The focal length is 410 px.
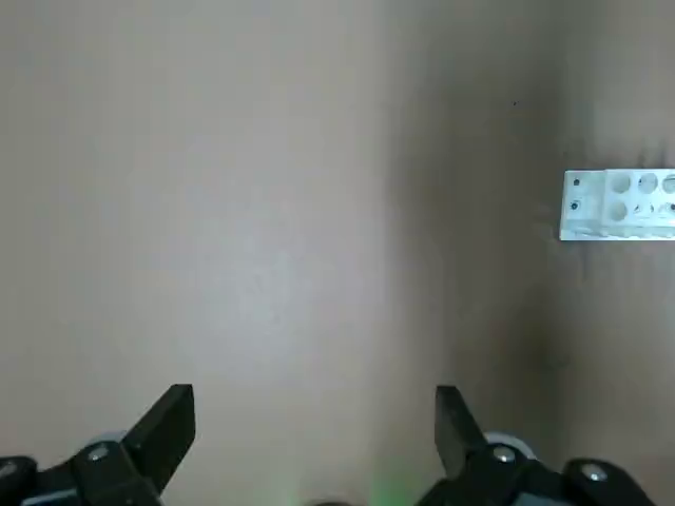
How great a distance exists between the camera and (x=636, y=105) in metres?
0.562

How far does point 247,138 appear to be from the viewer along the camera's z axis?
1.876ft

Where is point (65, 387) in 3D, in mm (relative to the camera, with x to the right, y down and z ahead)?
(-434, 204, 644)

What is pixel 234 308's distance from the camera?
618 mm

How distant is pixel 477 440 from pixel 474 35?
1.900ft

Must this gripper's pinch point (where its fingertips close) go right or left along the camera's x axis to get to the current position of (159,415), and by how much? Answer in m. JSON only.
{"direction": "left", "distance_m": 0.045}

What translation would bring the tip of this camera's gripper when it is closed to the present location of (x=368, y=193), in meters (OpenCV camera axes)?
(0.050, -0.144, 0.430)

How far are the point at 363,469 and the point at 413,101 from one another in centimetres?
57.8

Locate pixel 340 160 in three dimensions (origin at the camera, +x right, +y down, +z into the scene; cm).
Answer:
(0.1, -13.8, 57.7)

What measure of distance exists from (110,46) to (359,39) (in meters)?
0.337

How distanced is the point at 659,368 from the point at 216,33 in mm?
823

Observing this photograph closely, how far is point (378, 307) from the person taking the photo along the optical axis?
0.617m

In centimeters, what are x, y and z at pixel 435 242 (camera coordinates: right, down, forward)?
(13.9, -2.3, 59.8)

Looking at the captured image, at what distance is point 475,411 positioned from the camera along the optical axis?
64.8 centimetres

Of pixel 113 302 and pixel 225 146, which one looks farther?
pixel 113 302

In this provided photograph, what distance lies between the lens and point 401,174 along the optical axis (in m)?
0.580

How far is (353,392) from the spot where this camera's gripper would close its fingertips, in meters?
0.514

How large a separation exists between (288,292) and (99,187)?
0.311 m

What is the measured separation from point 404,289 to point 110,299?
1.459 ft

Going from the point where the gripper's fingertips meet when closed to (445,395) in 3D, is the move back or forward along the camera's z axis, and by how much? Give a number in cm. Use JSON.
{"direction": "back", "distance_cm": 2.2}

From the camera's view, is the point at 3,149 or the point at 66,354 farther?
the point at 66,354

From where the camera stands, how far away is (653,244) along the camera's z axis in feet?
1.957

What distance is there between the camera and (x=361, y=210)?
1.936 feet

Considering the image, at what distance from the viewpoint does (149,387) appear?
25.33 inches
